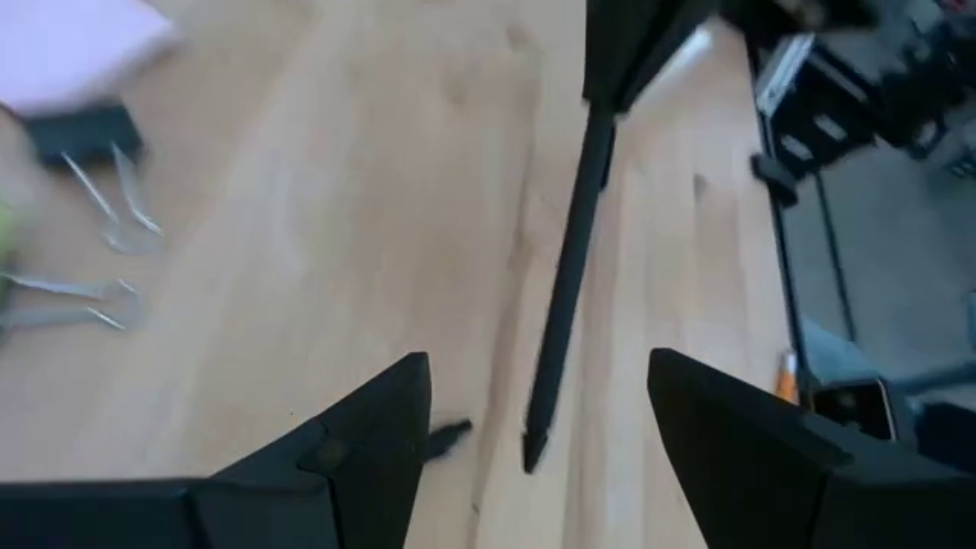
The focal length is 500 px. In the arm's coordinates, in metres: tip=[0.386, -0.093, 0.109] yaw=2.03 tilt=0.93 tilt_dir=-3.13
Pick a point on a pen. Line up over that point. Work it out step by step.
Pen: at (560, 305)
Going straight down, the gripper lands at: (376, 436)
Gap right in the picture ≈ 0.034 m
Gap up in the picture ≈ 0.035 m
Picture right, in the arm's axes = (cos(yaw), sin(yaw)) = (cos(2.03), sin(2.03)) = (-0.443, 0.896)
Picture up, in the arm's axes = (-sin(yaw), cos(yaw)) = (-0.896, -0.443)
Move = gap right × picture right + gap up × picture up = 0.034 × (-0.443, 0.896) + 0.035 × (-0.896, -0.443) = (-0.046, 0.015) m
Target = tip + move = (0.386, -0.093) + (-0.046, 0.015) = (0.340, -0.078) m
Distance to move = √((-0.046)² + 0.015²) = 0.048 m
Already lined up (within 0.02 m)? 0.048 ≥ 0.02, so no
